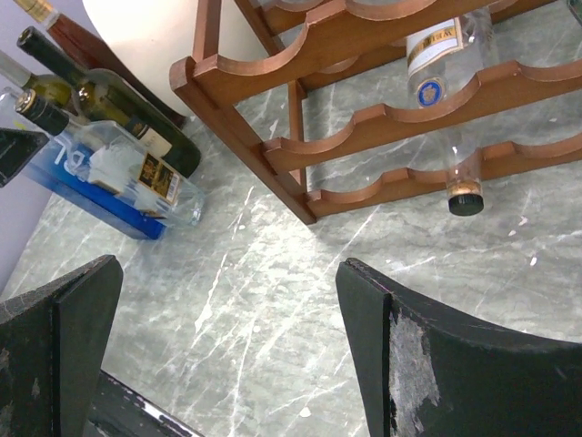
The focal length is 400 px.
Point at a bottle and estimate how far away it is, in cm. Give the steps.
Pixel: (109, 100)
Edge pixels: (21, 48), (200, 154)
Size in pixels = √((200 − 21)² + (154 − 48)²) = 208 px
Physical size ≈ 28.1 cm
Depth = focal length × physical size ÷ size in pixels = 400 × 28.1 ÷ 208 = 54.0 cm
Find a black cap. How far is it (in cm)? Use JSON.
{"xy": [465, 204], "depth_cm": 35.7}
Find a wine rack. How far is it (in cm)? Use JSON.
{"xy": [345, 45], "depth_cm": 26.1}
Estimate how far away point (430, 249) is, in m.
0.409
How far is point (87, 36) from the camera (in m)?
0.557
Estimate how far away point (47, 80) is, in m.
0.579
